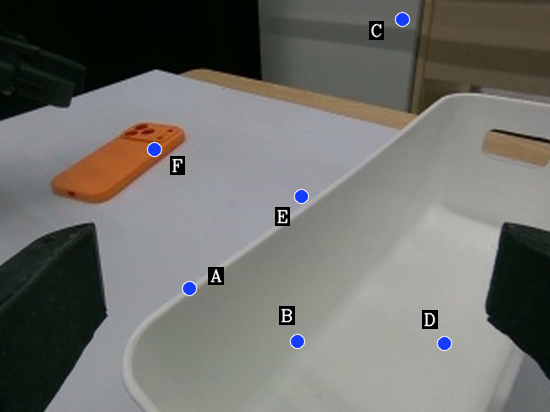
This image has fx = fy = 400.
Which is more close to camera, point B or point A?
point A
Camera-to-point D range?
8.8 in
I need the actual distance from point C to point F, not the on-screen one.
48.6 in
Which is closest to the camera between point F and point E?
point E
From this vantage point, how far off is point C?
53.9 in
